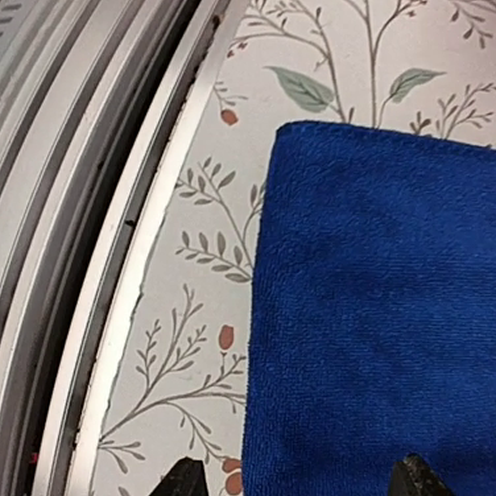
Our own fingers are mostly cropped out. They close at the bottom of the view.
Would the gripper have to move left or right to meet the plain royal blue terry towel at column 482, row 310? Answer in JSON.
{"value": "right"}
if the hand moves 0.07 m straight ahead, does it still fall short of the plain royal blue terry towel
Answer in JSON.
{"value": false}
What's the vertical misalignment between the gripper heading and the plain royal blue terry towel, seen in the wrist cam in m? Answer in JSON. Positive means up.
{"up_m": 0.011}
